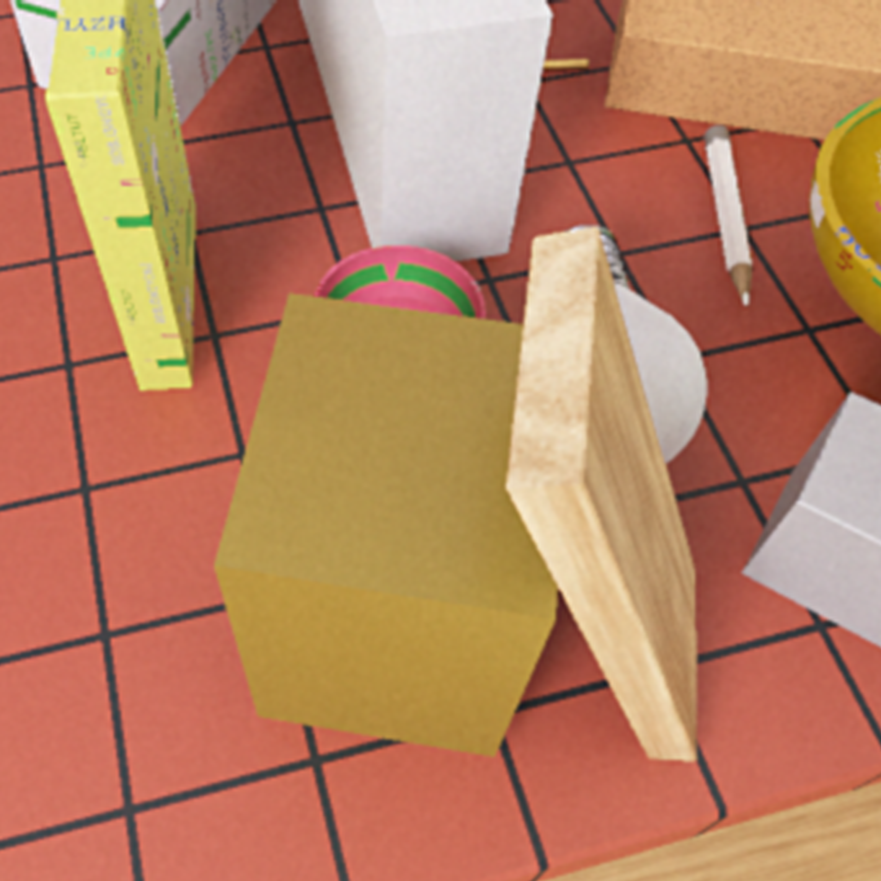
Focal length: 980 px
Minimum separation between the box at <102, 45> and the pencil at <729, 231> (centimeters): 19.9
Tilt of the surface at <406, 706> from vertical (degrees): 0
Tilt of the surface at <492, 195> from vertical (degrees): 0
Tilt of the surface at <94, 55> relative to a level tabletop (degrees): 0
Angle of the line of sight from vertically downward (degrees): 33
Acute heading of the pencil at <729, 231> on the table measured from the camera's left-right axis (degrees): 89
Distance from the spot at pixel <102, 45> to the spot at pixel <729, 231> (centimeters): 24.0
